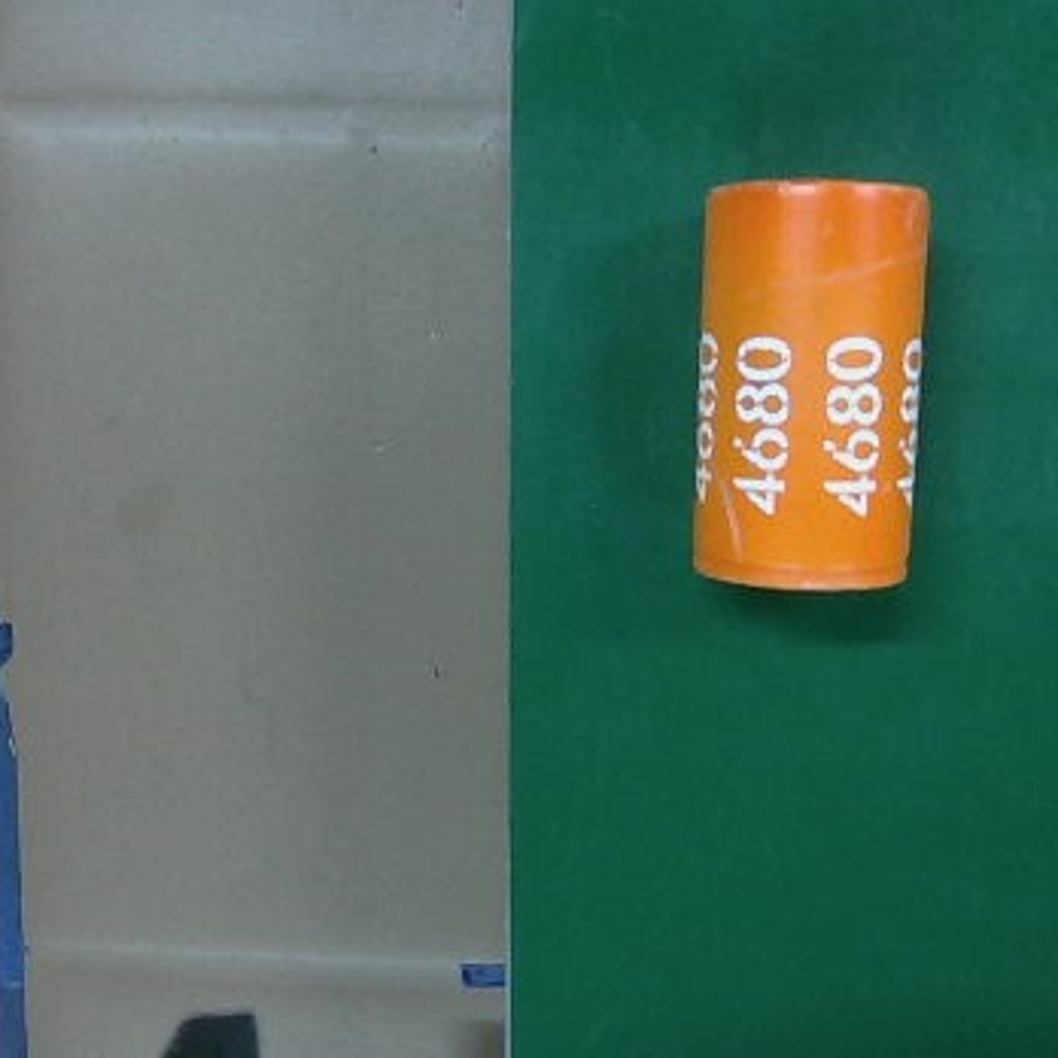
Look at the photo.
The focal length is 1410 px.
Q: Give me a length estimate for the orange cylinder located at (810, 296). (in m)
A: 0.085
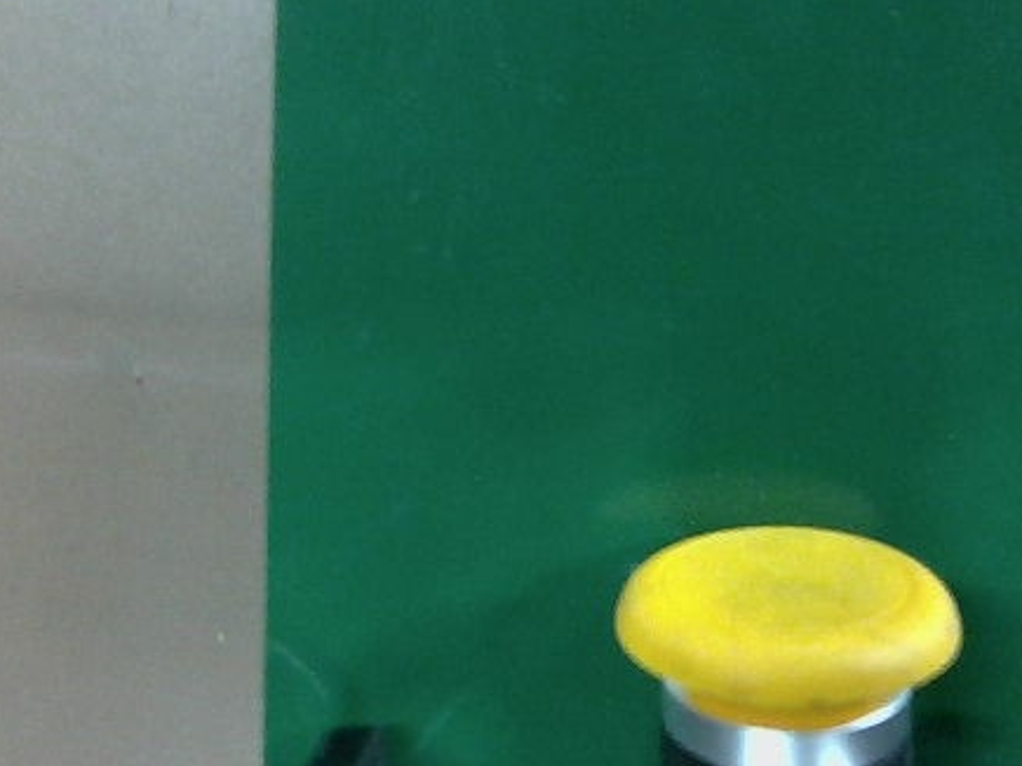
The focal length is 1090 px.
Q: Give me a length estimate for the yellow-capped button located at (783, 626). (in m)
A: 0.039
